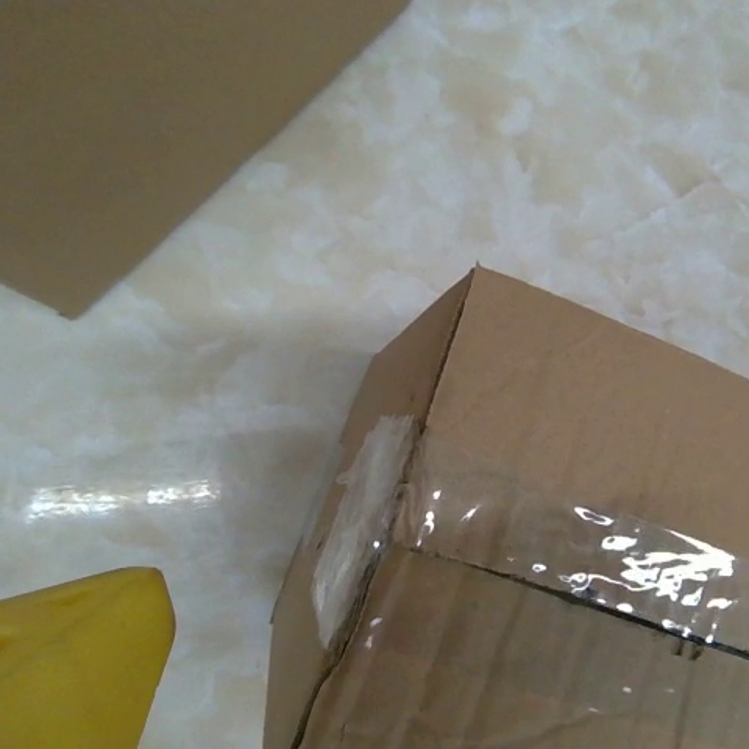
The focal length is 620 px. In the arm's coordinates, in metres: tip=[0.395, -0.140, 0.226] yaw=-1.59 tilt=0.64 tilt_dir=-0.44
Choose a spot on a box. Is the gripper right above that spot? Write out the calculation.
Box: at (467, 604)
Where the gripper would land: (411, 562)
Offset right in the picture: about 0.013 m
Offset up in the picture: about -0.010 m
Picture right, in the arm's axes = (cos(yaw), sin(yaw)) = (cos(-1.59), sin(-1.59)) = (-0.019, -1.000)
Picture up, in the arm's axes = (-sin(yaw), cos(yaw)) = (1.000, -0.019)
Move = offset right * picture right + offset up * picture up = 0.013 * (-0.019, -1.000) + (-0.010) * (1.000, -0.019) = (-0.010, -0.013) m
Goal = tip + move = (0.395, -0.140) + (-0.010, -0.013) = (0.385, -0.153) m
Length of the move = sqrt((-0.010)^2 + (-0.013)^2) = 0.016 m
Lined up (within 0.02 m)? 0.016 < 0.02, so yes
